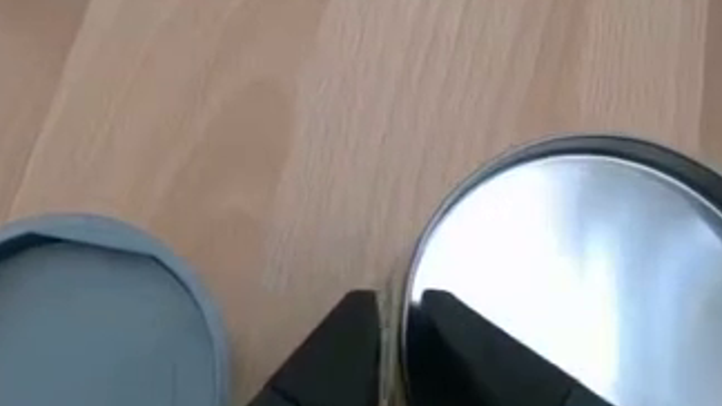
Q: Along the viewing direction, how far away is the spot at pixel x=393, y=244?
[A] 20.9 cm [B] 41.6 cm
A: A
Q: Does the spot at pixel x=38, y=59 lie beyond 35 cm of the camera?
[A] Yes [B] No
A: B
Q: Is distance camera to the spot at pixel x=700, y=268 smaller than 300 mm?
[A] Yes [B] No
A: A
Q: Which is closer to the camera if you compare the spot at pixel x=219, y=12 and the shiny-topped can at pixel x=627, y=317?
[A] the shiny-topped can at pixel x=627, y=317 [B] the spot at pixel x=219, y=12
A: A
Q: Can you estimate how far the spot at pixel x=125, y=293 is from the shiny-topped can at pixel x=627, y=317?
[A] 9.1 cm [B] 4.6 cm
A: A
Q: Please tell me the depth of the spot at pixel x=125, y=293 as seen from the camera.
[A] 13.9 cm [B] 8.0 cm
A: A
